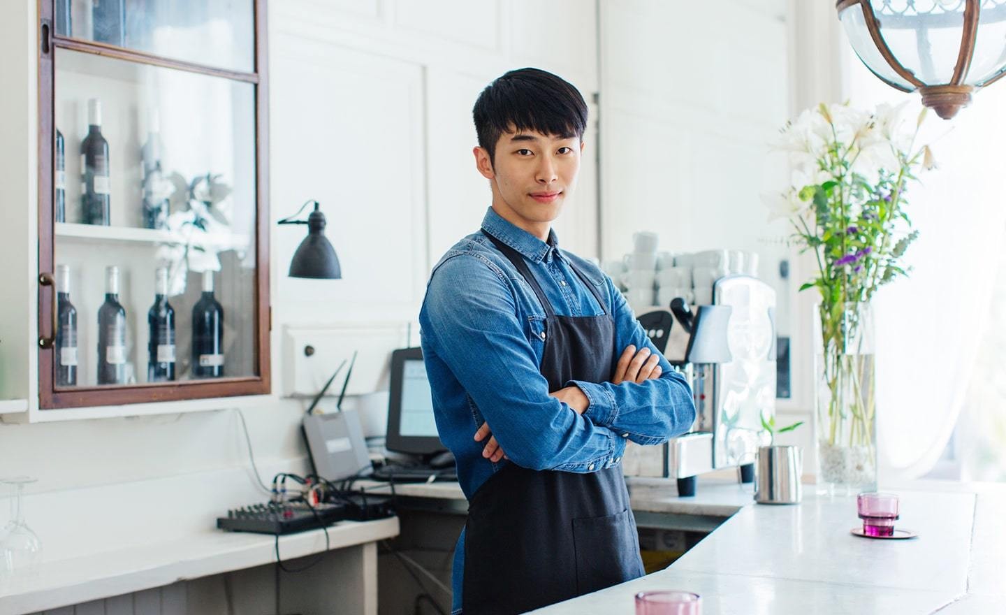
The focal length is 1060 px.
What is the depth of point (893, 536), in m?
2.05
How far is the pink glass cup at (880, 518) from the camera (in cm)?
201.6
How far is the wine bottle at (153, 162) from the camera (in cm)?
260.9
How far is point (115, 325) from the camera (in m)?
2.49
